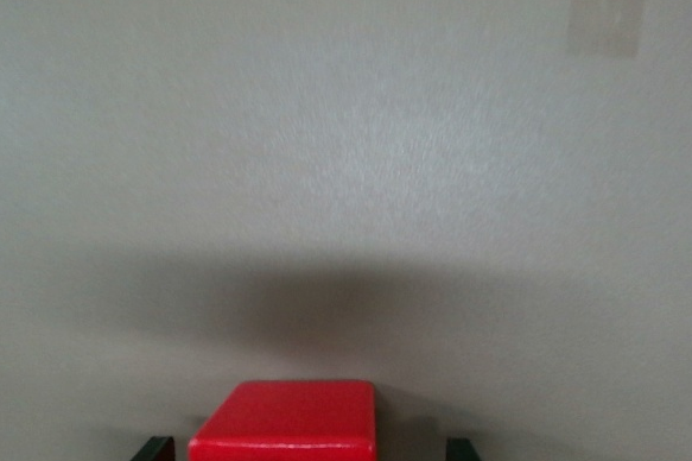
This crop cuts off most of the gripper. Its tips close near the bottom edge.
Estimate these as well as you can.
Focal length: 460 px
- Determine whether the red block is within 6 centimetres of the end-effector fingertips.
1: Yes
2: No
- 1
